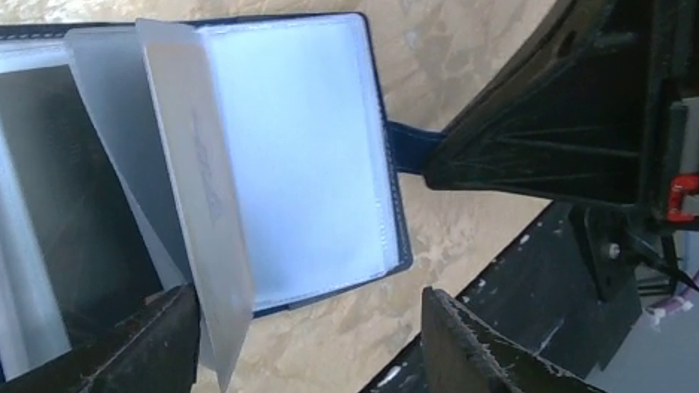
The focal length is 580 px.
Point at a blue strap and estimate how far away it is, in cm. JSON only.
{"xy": [412, 143], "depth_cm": 23.3}
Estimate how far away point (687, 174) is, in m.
0.18
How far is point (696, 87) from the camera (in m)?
0.16
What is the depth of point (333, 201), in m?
0.21
